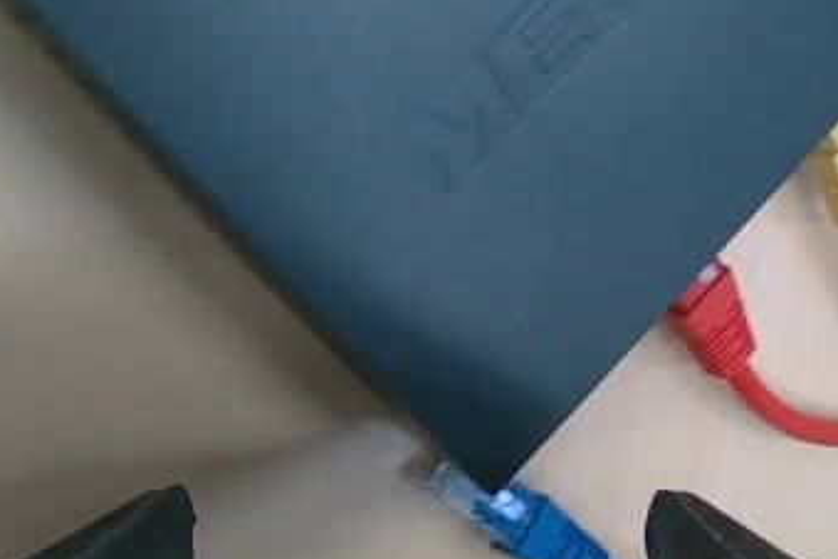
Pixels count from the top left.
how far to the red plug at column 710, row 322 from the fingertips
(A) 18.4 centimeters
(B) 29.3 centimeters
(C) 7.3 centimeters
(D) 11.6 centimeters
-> (C) 7.3 centimeters
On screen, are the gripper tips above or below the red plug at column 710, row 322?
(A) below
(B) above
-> (A) below
